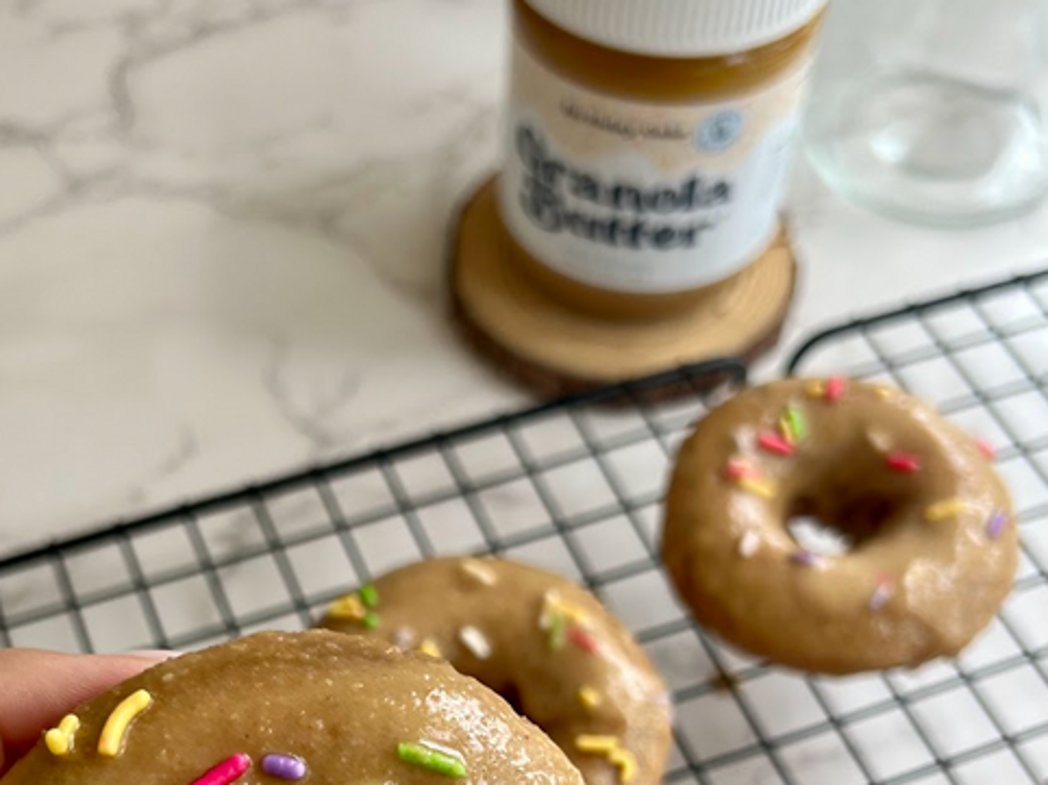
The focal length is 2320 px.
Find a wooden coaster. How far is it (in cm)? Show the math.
Pixel: (599, 340)
Edges: (455, 301), (777, 331)
Span in pixels = √((777 - 455)² + (331 - 301)²) = 323 px
Actual span ≈ 7.5 cm
Depth = focal length · actual span / span in pixels = 2320 · 7.5 / 323 = 53.9 cm
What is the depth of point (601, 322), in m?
0.538
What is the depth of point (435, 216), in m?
0.581
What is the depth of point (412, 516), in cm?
51.8
